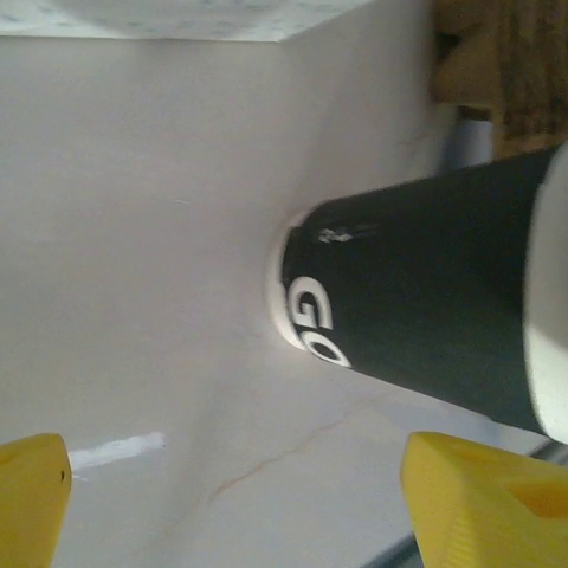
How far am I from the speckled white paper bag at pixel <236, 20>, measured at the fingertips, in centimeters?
The speckled white paper bag at pixel <236, 20> is 12.3 cm away.
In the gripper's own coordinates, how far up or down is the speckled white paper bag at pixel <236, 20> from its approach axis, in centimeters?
In gripper coordinates, the vertical correction needed to align with the speckled white paper bag at pixel <236, 20> is 8.3 cm up.
